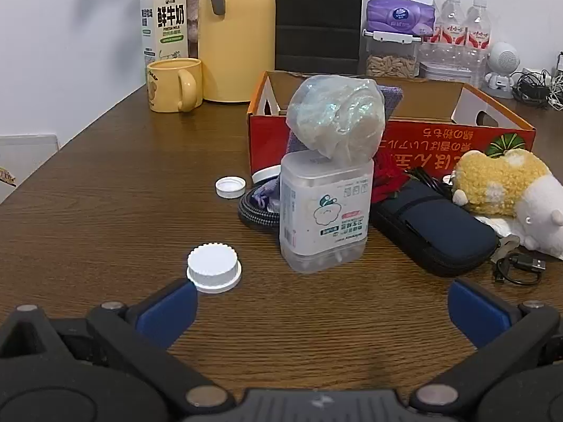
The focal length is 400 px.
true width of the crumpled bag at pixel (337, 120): 6.6 centimeters
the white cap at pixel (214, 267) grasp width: 3.9 centimeters
